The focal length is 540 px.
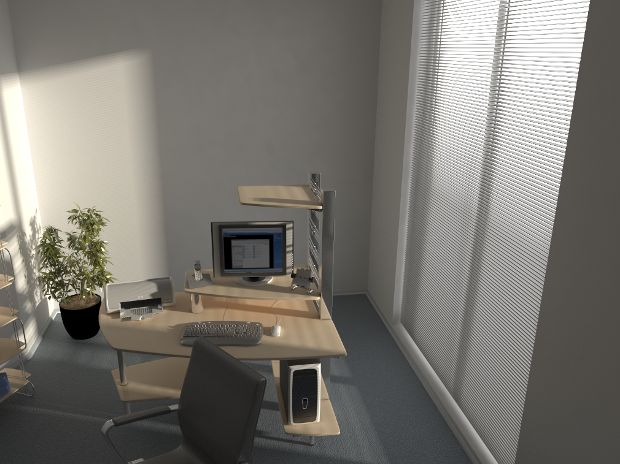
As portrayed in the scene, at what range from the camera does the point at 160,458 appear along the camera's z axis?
8.39 feet

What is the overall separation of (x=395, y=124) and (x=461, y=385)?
2111 millimetres

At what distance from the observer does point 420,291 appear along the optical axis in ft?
13.9

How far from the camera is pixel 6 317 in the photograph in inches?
142

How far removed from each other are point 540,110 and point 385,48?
2.34 meters

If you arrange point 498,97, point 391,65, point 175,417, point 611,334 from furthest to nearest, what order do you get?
point 391,65 > point 175,417 > point 498,97 > point 611,334

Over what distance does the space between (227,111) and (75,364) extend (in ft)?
7.92

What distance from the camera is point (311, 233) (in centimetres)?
373

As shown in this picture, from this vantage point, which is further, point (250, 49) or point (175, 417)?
point (250, 49)

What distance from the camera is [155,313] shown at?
3443 mm

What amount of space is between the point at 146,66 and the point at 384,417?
3328 mm

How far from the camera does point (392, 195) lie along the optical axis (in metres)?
4.62

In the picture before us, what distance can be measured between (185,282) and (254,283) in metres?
0.45

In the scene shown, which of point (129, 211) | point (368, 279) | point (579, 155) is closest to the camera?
point (579, 155)

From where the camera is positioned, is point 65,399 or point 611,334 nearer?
point 611,334

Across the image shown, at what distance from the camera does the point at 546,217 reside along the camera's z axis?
8.43 feet

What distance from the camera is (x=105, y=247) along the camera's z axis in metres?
4.94

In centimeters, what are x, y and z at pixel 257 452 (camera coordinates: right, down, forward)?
(-32, 135, 333)

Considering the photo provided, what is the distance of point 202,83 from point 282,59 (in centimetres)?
71

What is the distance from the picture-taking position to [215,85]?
15.3ft

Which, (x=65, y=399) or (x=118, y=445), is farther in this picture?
(x=65, y=399)

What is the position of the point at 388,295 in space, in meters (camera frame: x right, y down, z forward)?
(0.70, 0.57, 4.86)

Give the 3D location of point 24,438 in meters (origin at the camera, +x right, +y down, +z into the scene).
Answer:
(-1.79, 1.30, 3.42)
